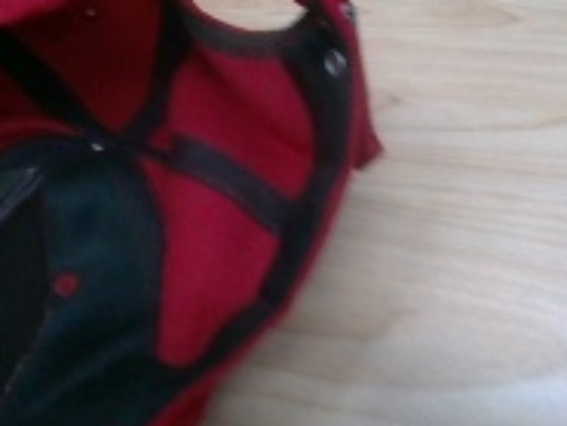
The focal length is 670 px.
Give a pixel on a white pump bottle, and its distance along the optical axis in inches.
Not found.
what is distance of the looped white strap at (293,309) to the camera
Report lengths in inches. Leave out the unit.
Not found.
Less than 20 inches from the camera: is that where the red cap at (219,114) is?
Yes.
